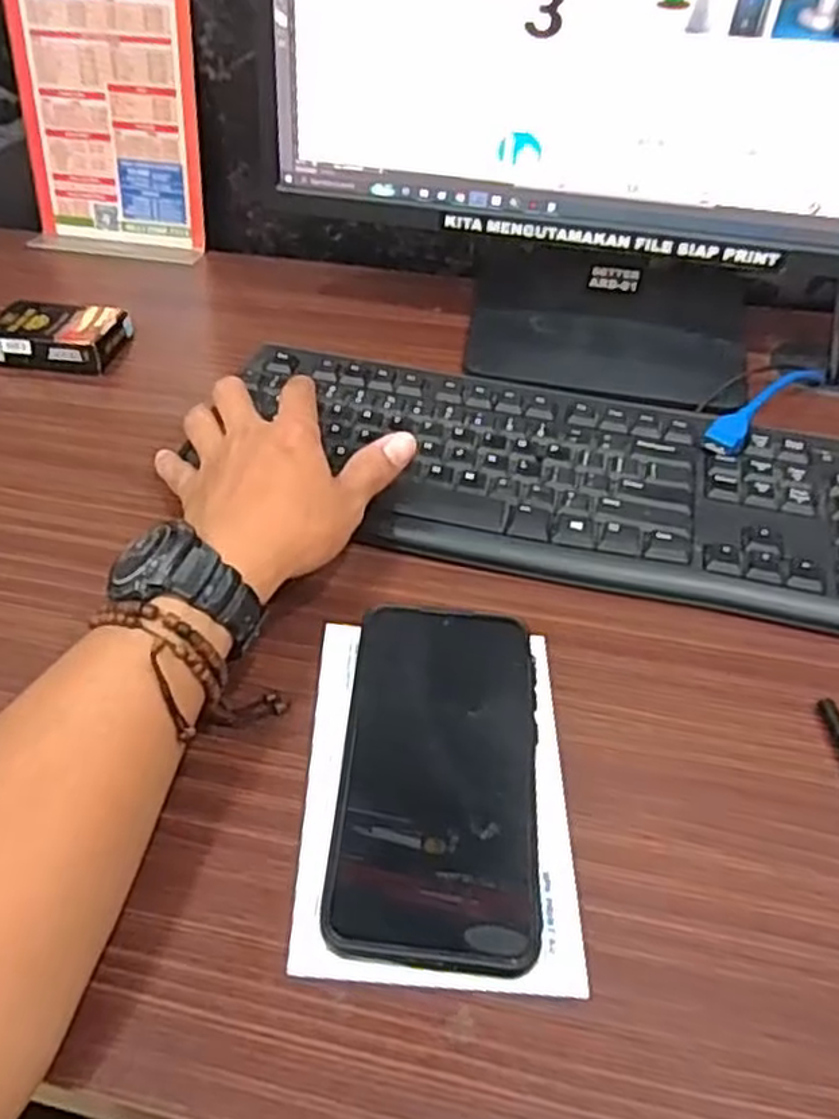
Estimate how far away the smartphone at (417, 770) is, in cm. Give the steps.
Opposite edges: (466, 613), (430, 970)
Actual size across the line of sight ~ 15.1 cm
Size in the image = sqrt((466 - 430)**2 + (970 - 613)**2) = 359 px
Focal length ~ 860 px
Distance from the camera = focal length * actual size / size in the image = 860 * 15.1 / 359 = 36.2 cm
